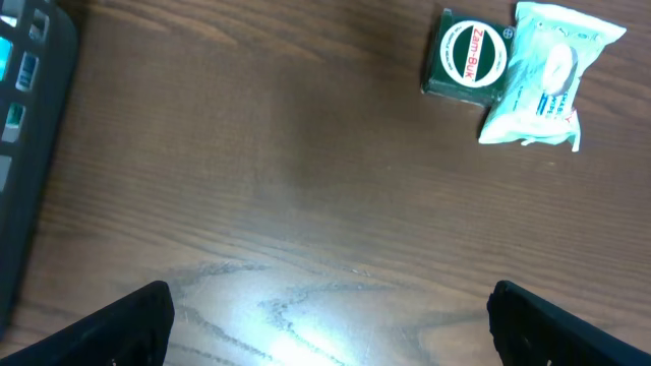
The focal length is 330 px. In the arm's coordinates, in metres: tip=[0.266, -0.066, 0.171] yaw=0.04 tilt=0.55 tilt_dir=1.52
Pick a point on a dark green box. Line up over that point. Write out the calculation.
Dark green box: at (464, 76)
Going straight down, the gripper lands at: (314, 243)
Error right in the image ≈ 0.118 m
Error up in the image ≈ 0.136 m
Image right, in the arm's axes = (cos(yaw), sin(yaw)) = (cos(0.04), sin(0.04)) = (0.999, 0.040)
Image up, in the arm's axes = (-sin(yaw), cos(yaw)) = (-0.040, 0.999)
Move = error right * image right + error up * image up = 0.118 * (0.999, 0.040) + 0.136 * (-0.040, 0.999) = (0.112, 0.141) m
New position = tip + move = (0.266, -0.066) + (0.112, 0.141) = (0.378, 0.075) m
Distance to move = sqrt(0.112^2 + 0.141^2) = 0.180 m
Lined up before moving (within 0.02 m)? 0.180 >= 0.02, so no
